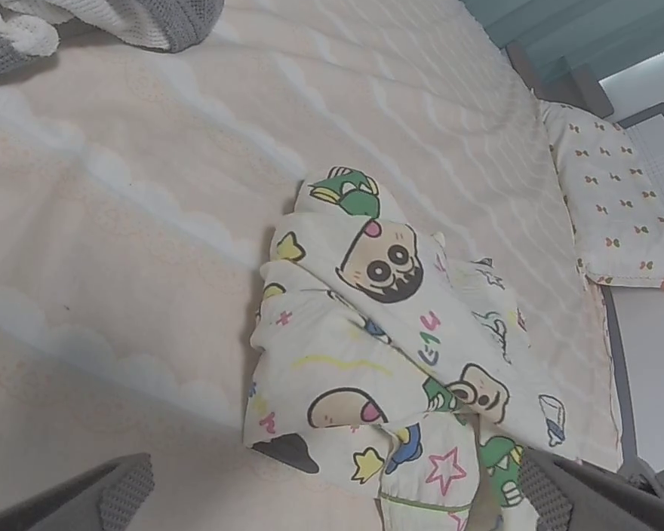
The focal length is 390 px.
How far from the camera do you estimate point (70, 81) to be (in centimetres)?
15.6

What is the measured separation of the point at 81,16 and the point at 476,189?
0.443 meters

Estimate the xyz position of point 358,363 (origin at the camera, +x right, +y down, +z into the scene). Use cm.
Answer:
(1.1, 4.1, 16.1)

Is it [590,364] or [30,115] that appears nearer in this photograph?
[30,115]

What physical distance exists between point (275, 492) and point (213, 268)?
113 millimetres

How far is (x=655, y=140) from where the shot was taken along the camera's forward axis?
43.79 inches

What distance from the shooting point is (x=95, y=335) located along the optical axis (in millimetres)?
139

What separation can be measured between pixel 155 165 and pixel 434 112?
0.366 meters

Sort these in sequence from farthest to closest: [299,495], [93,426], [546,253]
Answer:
[546,253]
[299,495]
[93,426]

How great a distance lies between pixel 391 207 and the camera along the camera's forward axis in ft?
0.741

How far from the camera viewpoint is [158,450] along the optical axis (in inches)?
5.53

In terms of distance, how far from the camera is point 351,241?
187 millimetres

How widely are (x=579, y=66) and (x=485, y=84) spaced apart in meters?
1.146

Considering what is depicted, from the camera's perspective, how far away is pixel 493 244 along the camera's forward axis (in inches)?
18.01

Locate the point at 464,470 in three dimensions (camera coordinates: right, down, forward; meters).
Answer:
(0.080, 0.123, 0.212)

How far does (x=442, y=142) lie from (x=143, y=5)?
35.6 cm

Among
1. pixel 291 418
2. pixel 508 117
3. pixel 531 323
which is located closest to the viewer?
pixel 291 418

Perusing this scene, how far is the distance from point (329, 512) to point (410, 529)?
0.180 feet

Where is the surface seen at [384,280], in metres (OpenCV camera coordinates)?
(0.024, 0.007, 0.176)

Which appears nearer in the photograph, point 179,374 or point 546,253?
point 179,374

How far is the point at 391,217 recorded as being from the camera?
0.718 ft

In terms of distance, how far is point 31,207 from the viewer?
0.133 meters

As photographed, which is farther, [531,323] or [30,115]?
[531,323]
